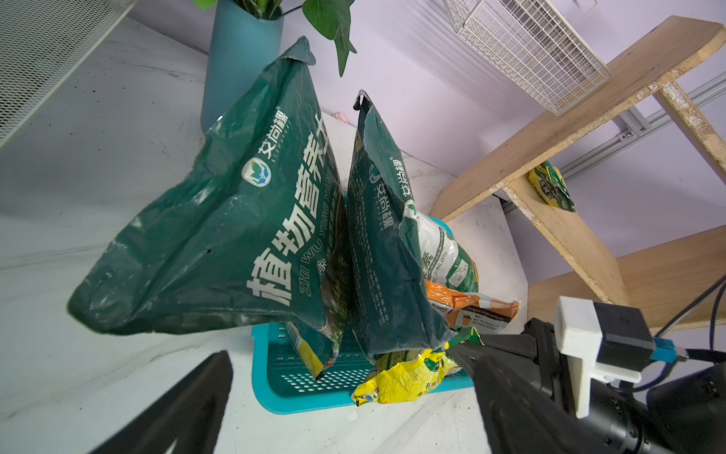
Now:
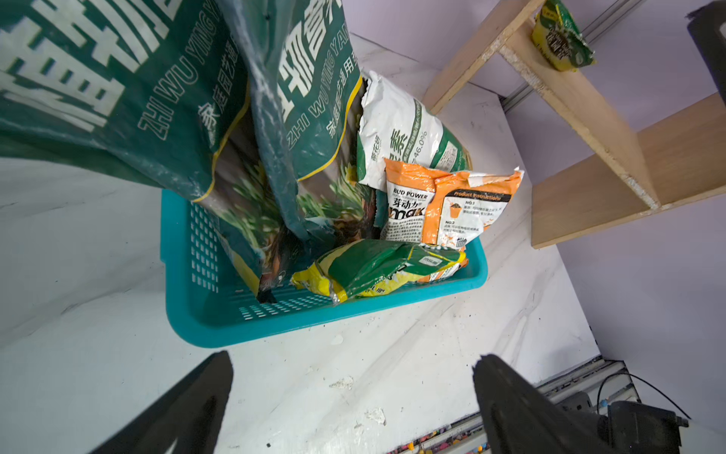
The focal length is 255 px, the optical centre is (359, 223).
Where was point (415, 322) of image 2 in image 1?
[420, 408]
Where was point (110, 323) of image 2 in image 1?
[182, 375]
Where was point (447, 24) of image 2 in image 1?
[462, 145]
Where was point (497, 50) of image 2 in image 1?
[501, 188]
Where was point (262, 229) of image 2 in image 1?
[336, 329]
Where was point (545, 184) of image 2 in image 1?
[539, 286]
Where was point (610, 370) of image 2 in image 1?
out of view
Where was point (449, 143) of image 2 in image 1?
[462, 260]
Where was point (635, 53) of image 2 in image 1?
[613, 190]
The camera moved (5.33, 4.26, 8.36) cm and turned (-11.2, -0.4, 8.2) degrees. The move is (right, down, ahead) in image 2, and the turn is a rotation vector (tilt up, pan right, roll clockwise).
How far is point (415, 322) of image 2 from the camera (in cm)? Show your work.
Same point in image 1: (420, 408)
Lens distortion: small, but non-square pixels can throw off triangulation
Depth by eye ≈ 38.4 cm
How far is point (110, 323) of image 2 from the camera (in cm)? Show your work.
Same point in image 1: (182, 375)
Lens distortion: small, but non-square pixels can throw off triangulation
Depth by eye ≈ 23.6 cm
